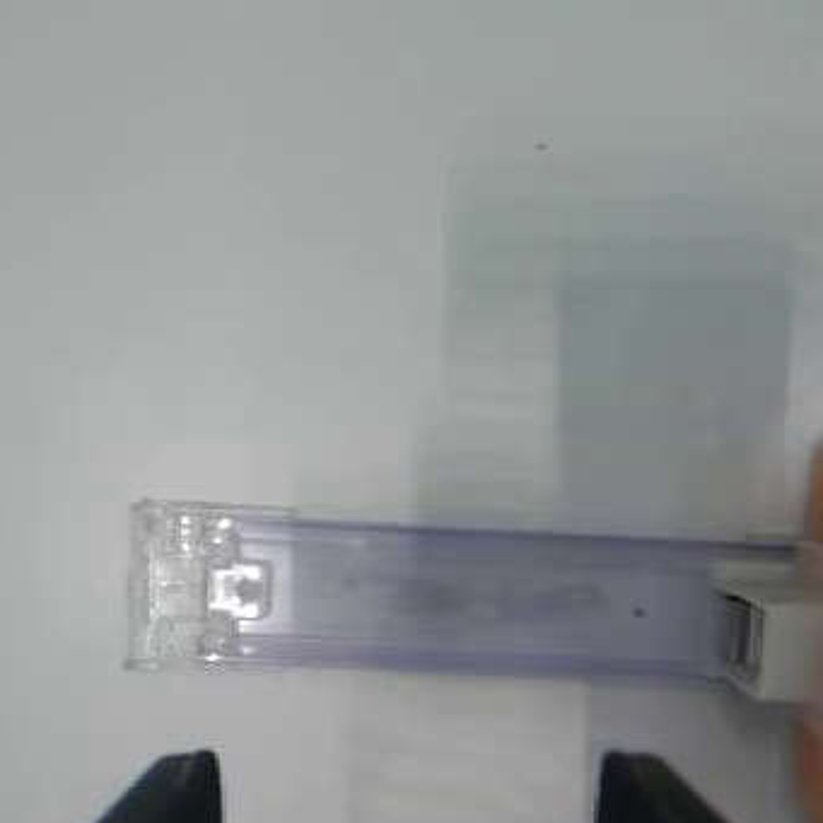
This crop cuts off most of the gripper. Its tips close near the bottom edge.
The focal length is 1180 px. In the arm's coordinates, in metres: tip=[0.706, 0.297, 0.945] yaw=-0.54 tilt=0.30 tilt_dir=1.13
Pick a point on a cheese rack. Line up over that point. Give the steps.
Cheese rack: at (447, 594)
Where the gripper would land: (419, 592)
Offset right in the image ≈ 0.007 m
Offset up in the image ≈ 0.000 m
Image right, in the arm's axes = (cos(yaw), sin(yaw)) = (cos(-0.54), sin(-0.54)) = (0.858, -0.514)
Image up, in the arm's axes = (-sin(yaw), cos(yaw)) = (0.514, 0.858)
Move = offset right × image right + offset up × image up = 0.007 × (0.858, -0.514) + 0.000 × (0.514, 0.858) = (0.006, -0.004) m
Target = tip + move = (0.706, 0.297) + (0.006, -0.004) = (0.712, 0.293) m
Length of the move = √(0.006² + (-0.004)²) = 0.007 m
Already lined up (within 0.02 m)? 0.007 < 0.02, so yes
